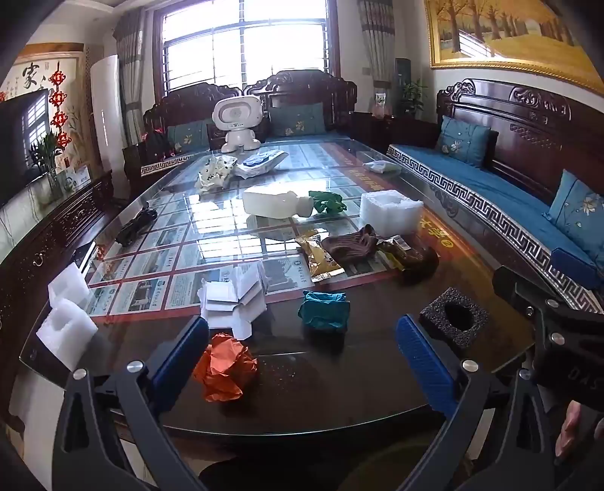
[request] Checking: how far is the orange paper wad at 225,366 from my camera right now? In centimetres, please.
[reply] Around 16.1 cm.
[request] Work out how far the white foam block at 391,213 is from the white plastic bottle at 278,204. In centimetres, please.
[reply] Around 20.0 cm.
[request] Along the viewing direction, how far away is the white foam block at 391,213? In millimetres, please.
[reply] Around 350 mm.
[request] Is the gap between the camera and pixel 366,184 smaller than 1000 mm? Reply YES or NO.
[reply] YES.
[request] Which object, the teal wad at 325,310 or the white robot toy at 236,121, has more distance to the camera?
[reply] The white robot toy.
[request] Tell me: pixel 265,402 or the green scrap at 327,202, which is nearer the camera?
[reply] Pixel 265,402.
